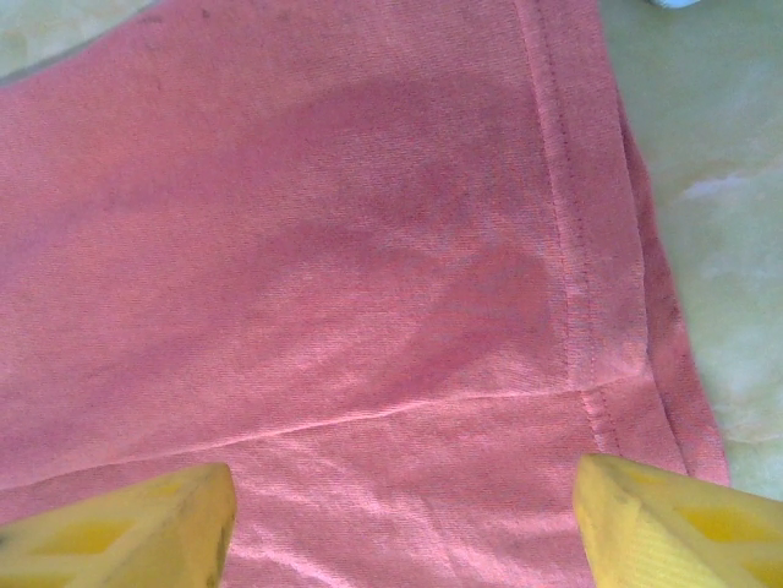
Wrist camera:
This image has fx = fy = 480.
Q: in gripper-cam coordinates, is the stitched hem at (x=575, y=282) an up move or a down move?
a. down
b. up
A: b
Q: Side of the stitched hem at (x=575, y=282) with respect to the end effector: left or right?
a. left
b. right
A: b
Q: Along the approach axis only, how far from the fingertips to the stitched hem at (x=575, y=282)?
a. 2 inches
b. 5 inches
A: a
